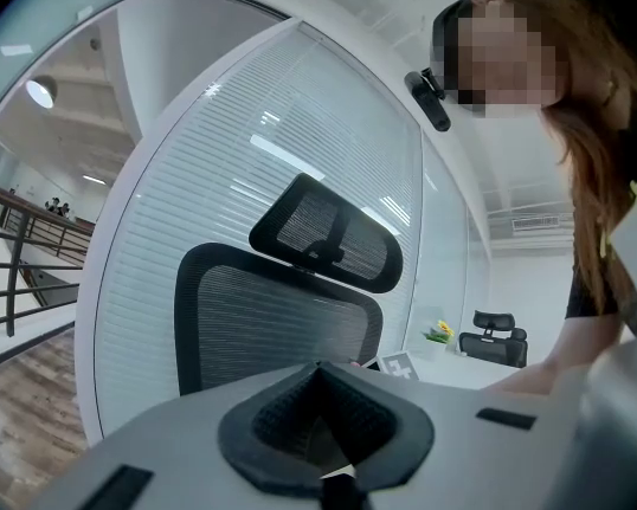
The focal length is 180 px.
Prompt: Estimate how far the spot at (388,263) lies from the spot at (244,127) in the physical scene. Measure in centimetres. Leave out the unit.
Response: 54.5

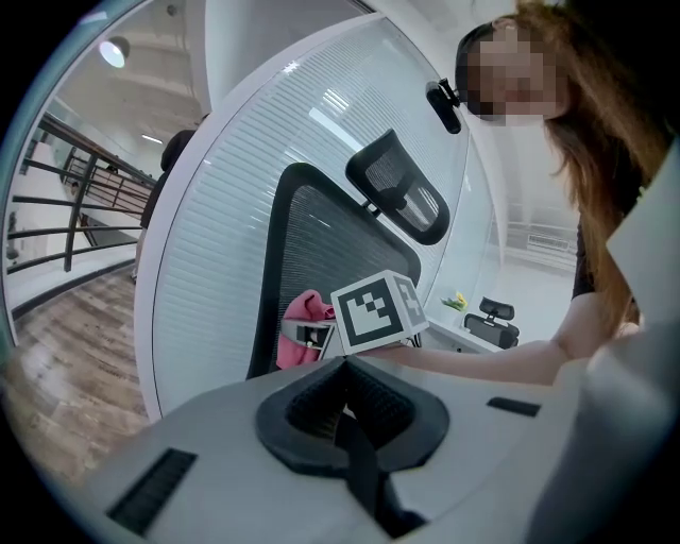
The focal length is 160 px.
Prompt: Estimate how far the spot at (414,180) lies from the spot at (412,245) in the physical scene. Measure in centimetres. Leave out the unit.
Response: 34.8

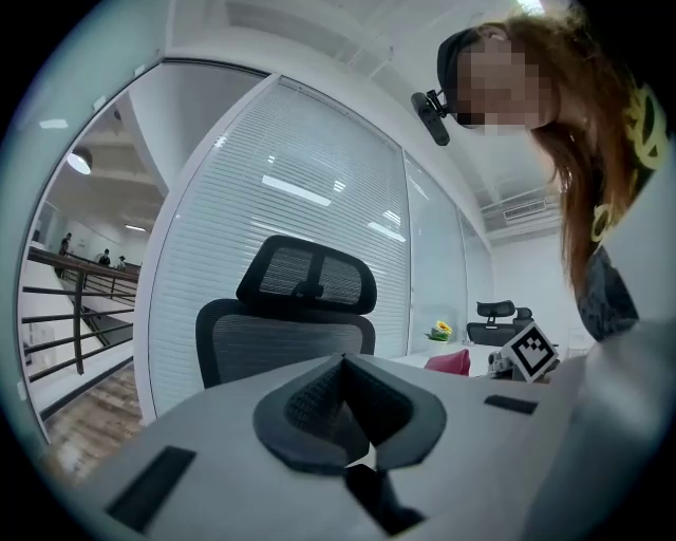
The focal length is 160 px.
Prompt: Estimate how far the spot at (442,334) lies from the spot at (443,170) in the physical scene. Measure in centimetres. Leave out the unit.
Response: 201.3

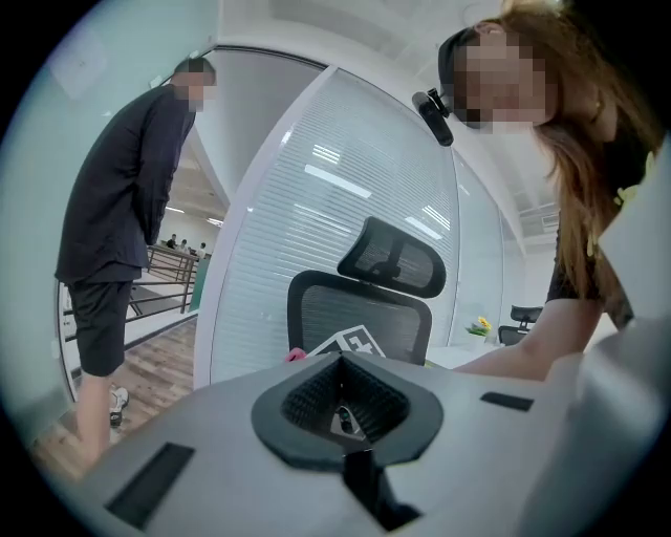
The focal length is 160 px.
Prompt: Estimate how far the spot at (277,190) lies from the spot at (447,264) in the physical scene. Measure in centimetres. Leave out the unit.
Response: 89.2

